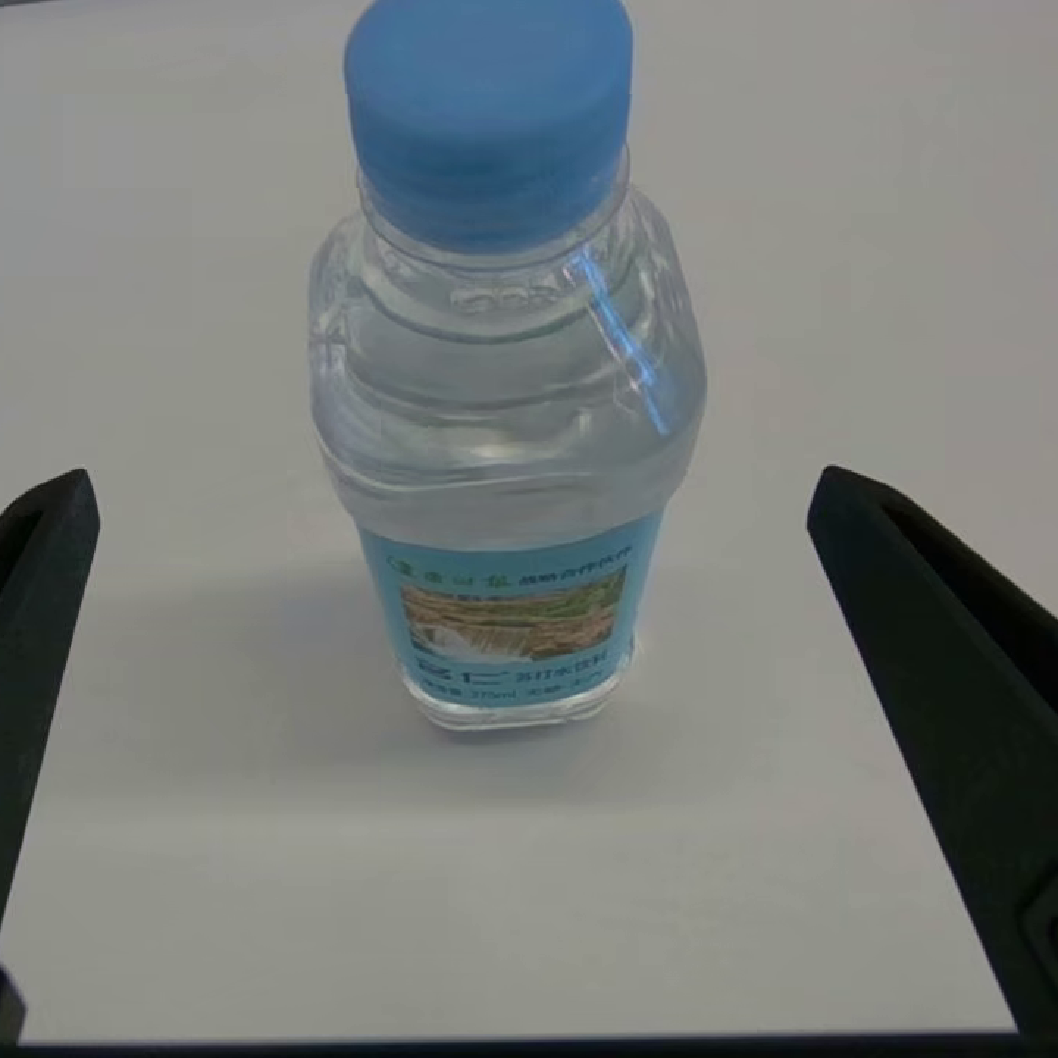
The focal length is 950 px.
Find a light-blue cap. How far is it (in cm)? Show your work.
Position in the image: (488, 78)
Opposite edges: (351, 126), (626, 126)
Apparent span = 626 - 351 = 275 px
True span ≈ 3.0 cm
Depth = focal length * true span / apparent span = 950 * 3.0 / 275 = 10.4 cm
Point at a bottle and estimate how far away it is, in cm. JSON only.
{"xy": [507, 369], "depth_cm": 12.6}
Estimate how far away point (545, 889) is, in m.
0.225
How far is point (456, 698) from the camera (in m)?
0.219
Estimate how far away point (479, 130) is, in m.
0.100
